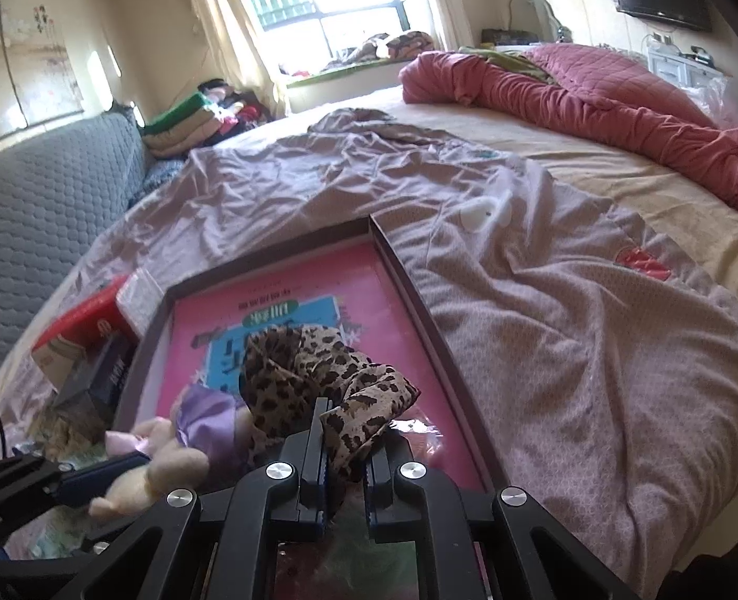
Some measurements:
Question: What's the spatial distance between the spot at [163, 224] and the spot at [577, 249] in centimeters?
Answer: About 70.6 cm.

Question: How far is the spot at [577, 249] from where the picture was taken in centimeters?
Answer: It's roughly 23.8 cm from the lens.

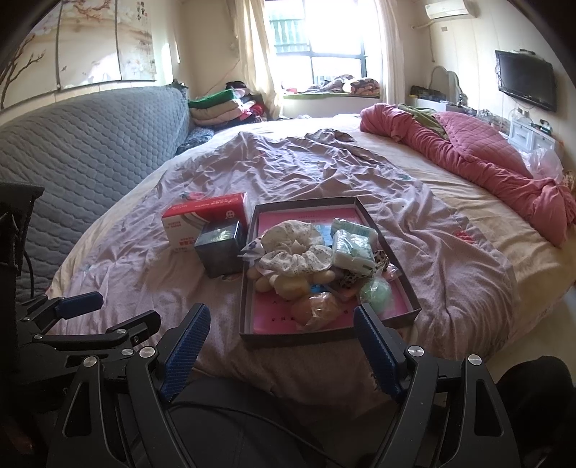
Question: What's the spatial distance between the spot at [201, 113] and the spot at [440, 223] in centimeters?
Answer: About 203.5 cm.

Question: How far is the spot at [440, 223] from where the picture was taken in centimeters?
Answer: It's roughly 39.5 cm from the lens.

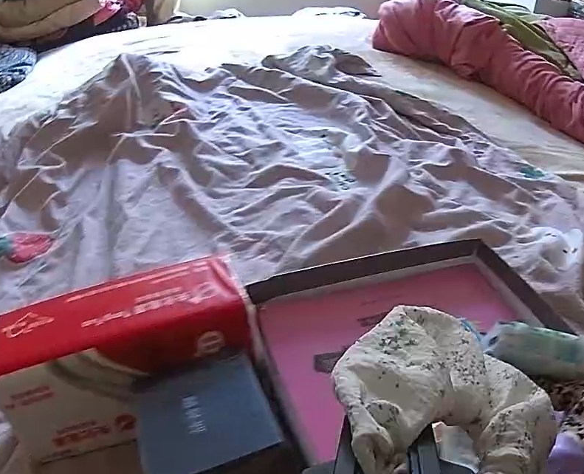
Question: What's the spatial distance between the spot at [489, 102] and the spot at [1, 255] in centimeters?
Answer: About 91.4 cm.

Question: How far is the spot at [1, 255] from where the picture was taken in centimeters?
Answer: It's roughly 42.9 cm from the lens.

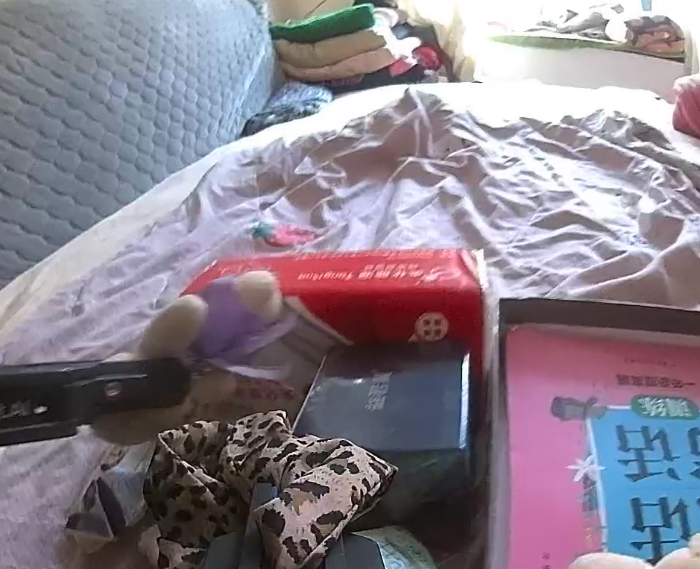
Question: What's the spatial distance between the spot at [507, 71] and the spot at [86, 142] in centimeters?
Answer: About 254.8 cm.

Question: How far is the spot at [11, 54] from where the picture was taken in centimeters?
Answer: It's roughly 59.8 cm from the lens.

